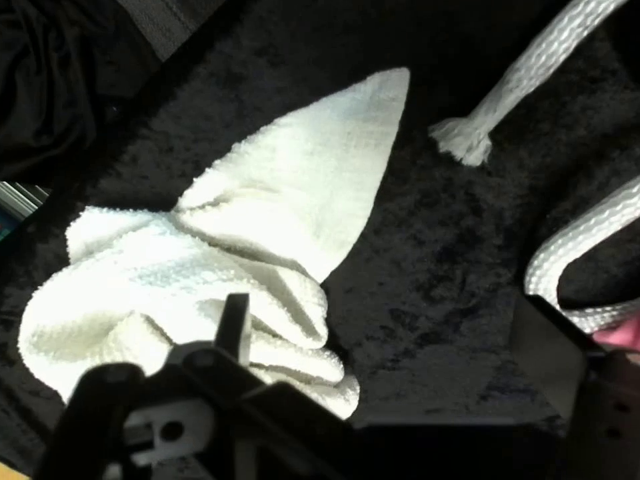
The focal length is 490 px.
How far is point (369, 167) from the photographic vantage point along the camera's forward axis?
204mm

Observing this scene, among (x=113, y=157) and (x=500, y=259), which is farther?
(x=500, y=259)

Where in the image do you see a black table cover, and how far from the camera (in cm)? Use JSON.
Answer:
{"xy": [429, 253], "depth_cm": 26.1}

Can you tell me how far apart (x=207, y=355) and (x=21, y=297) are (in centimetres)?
22.4

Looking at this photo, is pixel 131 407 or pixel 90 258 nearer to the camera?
pixel 131 407

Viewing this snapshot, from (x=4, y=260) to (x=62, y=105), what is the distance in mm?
973

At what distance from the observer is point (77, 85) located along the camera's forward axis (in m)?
1.073

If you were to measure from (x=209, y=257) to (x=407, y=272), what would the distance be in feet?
0.359

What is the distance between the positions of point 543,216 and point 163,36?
3.295 ft

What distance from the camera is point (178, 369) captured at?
112 millimetres

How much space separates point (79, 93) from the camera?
3.559 ft

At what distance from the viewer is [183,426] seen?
0.112 meters

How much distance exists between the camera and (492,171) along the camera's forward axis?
0.233 m

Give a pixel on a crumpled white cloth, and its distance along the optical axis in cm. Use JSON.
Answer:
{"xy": [222, 260], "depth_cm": 22.0}

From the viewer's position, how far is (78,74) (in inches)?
41.56

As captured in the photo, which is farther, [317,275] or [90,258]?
[317,275]

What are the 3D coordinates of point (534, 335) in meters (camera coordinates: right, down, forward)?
(0.063, 0.028, 0.149)

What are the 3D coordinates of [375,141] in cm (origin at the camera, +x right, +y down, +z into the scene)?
(2.2, -4.0, 19.9)

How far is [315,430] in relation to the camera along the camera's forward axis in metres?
0.085
